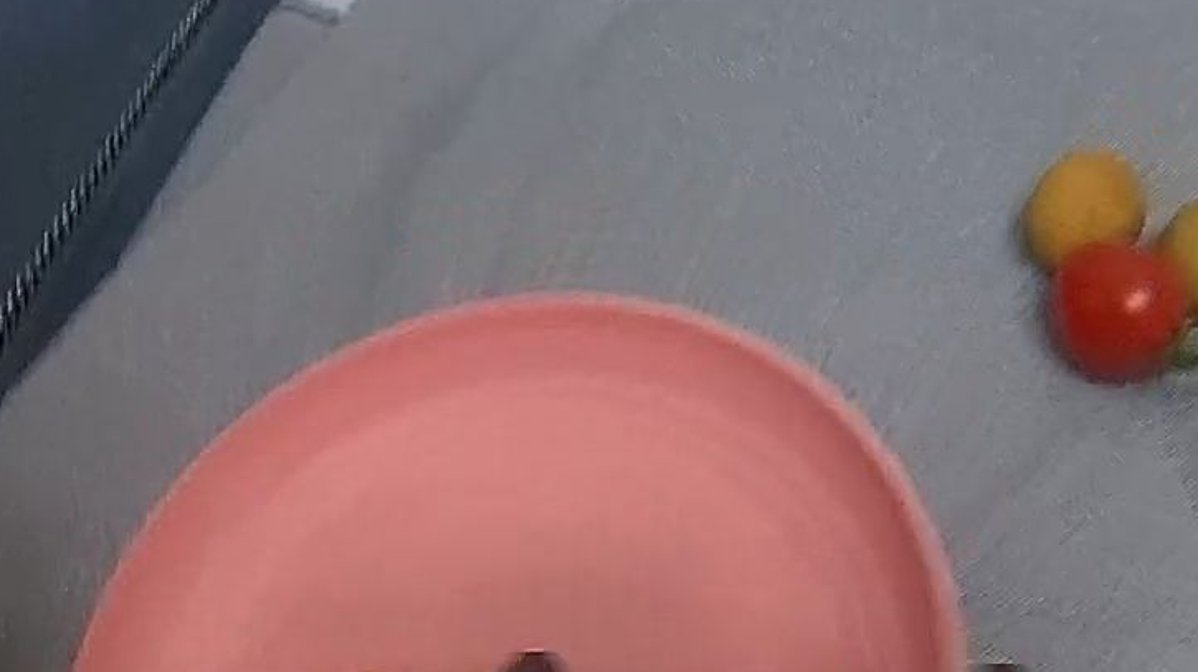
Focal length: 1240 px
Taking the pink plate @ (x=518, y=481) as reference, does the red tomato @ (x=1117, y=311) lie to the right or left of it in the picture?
Right
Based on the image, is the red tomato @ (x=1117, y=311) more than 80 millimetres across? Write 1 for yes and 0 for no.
0
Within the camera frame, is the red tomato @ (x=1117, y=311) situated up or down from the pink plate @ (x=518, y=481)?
Up
